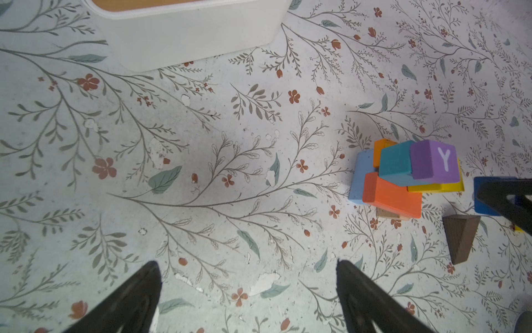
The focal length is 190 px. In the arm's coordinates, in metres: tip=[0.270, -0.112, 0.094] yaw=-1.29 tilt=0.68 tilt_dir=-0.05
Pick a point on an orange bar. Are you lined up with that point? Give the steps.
Orange bar: at (390, 197)
Going straight down, the gripper lands at: (225, 237)
Error right in the picture: about 0.159 m
Error up in the picture: about 0.034 m
Picture right, in the arm's axes = (cos(yaw), sin(yaw)) = (cos(-1.29), sin(-1.29)) = (0.277, -0.961)
Picture up, in the arm's axes = (-sin(yaw), cos(yaw)) = (0.961, 0.277)
Move = error right * picture right + error up * picture up = 0.159 * (0.277, -0.961) + 0.034 * (0.961, 0.277) = (0.077, -0.143) m
Target = tip + move = (0.270, -0.112) + (0.077, -0.143) = (0.347, -0.255) m
Distance to move = sqrt(0.077^2 + (-0.143)^2) = 0.162 m
Lined up (within 0.02 m)? 0.162 >= 0.02, so no
